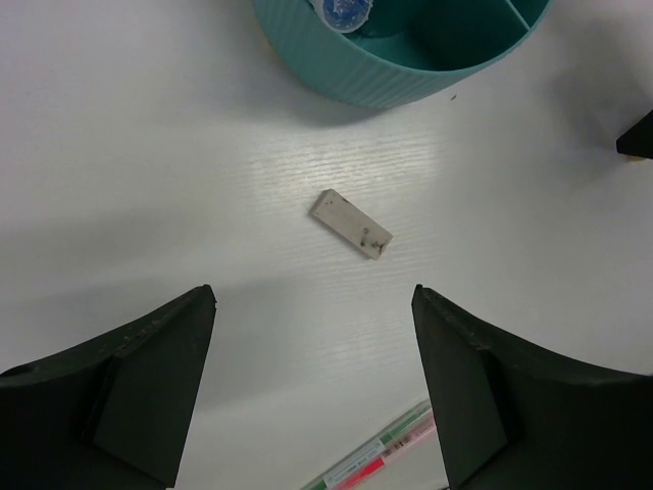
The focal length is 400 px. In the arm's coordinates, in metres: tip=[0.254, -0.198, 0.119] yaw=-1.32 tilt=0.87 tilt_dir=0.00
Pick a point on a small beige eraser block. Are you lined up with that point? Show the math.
Small beige eraser block: at (332, 208)
Spot straight below the gripper: (269, 268)
Offset right in the picture ≈ 0.040 m
Offset up in the picture ≈ 0.038 m
Picture right, in the arm's axes = (cos(yaw), sin(yaw)) = (cos(-1.32), sin(-1.32)) = (0.248, -0.969)
Picture up, in the arm's axes = (-sin(yaw), cos(yaw)) = (0.969, 0.248)
Move = offset right * picture right + offset up * picture up = 0.040 * (0.248, -0.969) + 0.038 * (0.969, 0.248) = (0.047, -0.029) m
Target = tip + move = (0.254, -0.198) + (0.047, -0.029) = (0.301, -0.227) m
Distance to move = sqrt(0.047^2 + (-0.029)^2) = 0.055 m
Lined up (within 0.02 m)? 0.055 >= 0.02, so no
